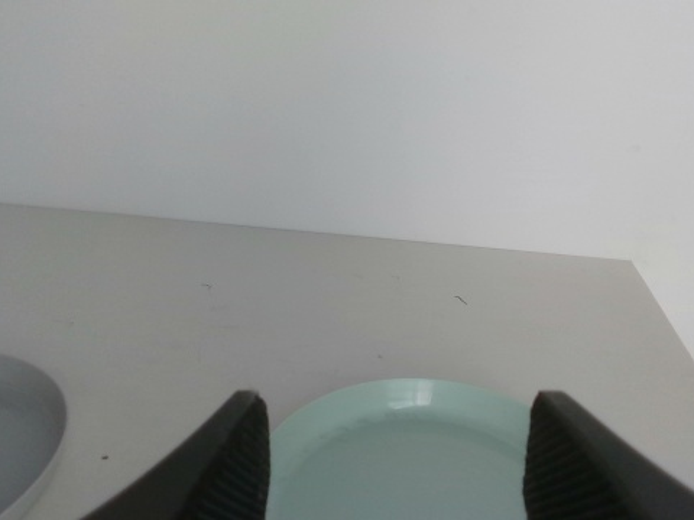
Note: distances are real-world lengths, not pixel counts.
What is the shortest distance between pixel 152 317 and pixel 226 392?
0.115 m

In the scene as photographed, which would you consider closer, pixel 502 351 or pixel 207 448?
pixel 207 448

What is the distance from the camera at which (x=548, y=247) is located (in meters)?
0.654

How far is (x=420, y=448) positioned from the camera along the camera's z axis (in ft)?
1.238

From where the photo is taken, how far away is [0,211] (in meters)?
0.676

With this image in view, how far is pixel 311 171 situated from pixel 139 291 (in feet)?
0.668

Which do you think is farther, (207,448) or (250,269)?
(250,269)

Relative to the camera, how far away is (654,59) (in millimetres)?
564

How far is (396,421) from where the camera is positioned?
40.0cm

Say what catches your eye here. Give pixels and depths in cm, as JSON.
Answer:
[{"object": "mint green bowl", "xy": [396, 455], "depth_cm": 37.1}]

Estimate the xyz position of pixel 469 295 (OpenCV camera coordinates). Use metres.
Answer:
(0.107, 0.031, 0.567)

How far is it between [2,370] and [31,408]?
4.5 centimetres

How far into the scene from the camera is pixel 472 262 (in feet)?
2.056

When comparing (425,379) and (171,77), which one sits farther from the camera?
(171,77)

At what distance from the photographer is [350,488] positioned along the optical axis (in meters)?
0.346

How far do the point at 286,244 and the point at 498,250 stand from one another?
21.1 cm

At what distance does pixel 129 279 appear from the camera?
1.839 feet

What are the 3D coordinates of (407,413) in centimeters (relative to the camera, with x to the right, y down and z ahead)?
(3.7, 9.5, 40.2)
